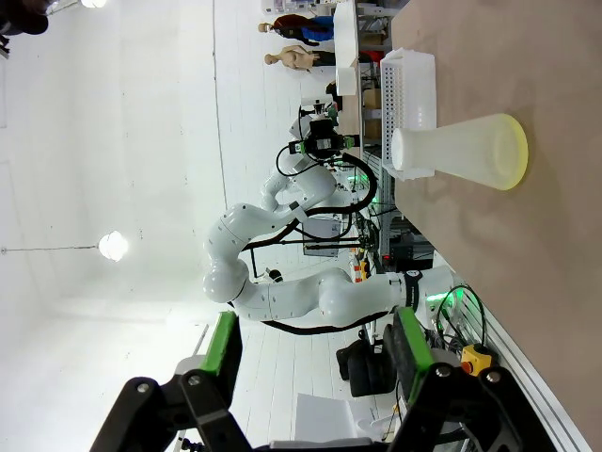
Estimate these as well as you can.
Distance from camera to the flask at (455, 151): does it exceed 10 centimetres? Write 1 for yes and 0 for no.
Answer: 1
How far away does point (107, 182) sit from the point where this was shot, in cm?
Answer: 446.0 centimetres
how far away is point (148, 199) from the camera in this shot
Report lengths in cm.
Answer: 464.3 centimetres
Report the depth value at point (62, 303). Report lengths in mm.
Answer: 3786 millimetres
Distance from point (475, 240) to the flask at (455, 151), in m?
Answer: 0.281 metres
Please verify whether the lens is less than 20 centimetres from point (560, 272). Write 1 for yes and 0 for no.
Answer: 0
